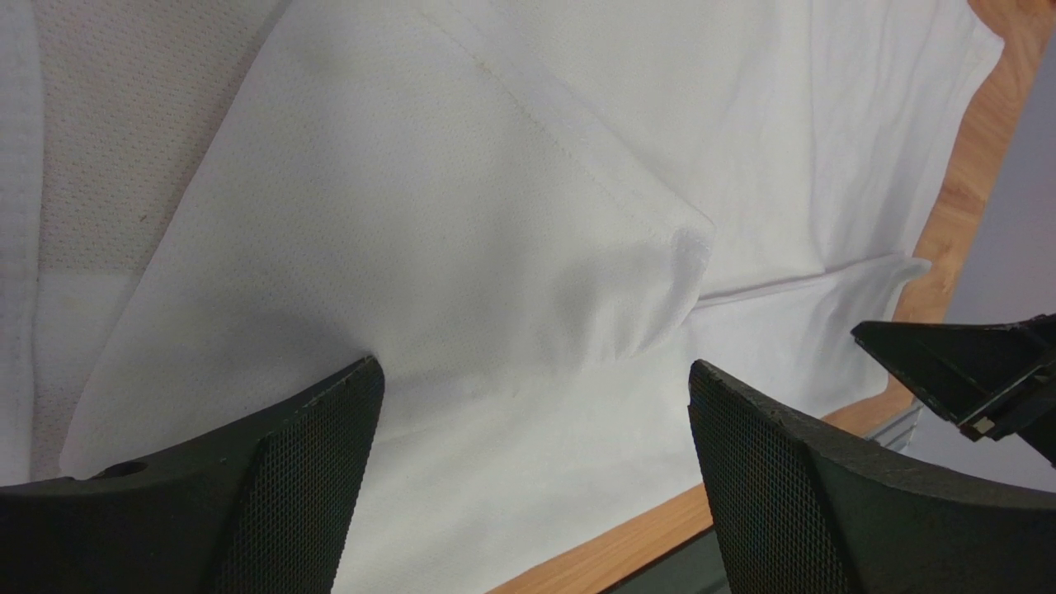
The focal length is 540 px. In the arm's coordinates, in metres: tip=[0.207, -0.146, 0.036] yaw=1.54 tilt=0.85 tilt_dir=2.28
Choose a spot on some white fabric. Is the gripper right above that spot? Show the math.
White fabric: at (16, 393)
Spot straight below the gripper: (467, 334)
Offset right in the image: about -0.105 m
Offset up in the image: about 0.016 m (measured in the arm's xy plane; from this camera angle, the point appears below the landing spot)
Image right, in the arm's axes = (cos(yaw), sin(yaw)) = (cos(1.54), sin(1.54)) = (0.031, 1.000)
Image up, in the arm's axes = (-sin(yaw), cos(yaw)) = (-1.000, 0.031)
Move = offset right * image right + offset up * image up = -0.105 * (0.031, 1.000) + 0.016 * (-1.000, 0.031) = (-0.019, -0.105) m
Target = tip + move = (0.207, -0.146) + (-0.019, -0.105) = (0.188, -0.251) m
Length of the move = sqrt((-0.019)^2 + (-0.105)^2) = 0.107 m
Lined up (within 0.02 m)? 0.107 >= 0.02, so no
